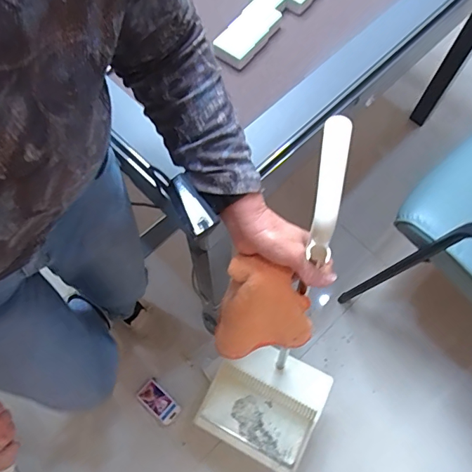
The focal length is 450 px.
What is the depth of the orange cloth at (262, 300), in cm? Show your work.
Endpoints: (240, 254), (240, 358)
Real size ≈ 14.0 cm
Apparent size = 358 - 254 = 104 px
Distance from the camera = focal length * real size / apparent size = 450 * 14.0 / 104 = 60.6 cm
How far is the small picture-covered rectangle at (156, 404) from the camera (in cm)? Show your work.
Endpoints: (142, 386), (174, 419)
Real size ≈ 12.8 cm
Apparent size = sqrt((174 - 142)^2 + (419 - 386)^2) = 46 px
Distance from the camera = focal length * real size / apparent size = 450 * 12.8 / 46 = 125.2 cm
